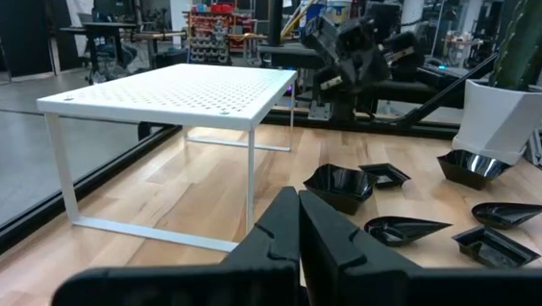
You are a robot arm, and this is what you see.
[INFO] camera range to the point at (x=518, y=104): 511 millimetres.
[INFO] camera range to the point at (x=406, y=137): 715 millimetres.
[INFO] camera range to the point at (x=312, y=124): 776 millimetres.
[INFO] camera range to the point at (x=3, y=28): 3043 millimetres.
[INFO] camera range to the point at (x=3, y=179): 1832 millimetres.
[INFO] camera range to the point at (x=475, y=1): 2999 millimetres.
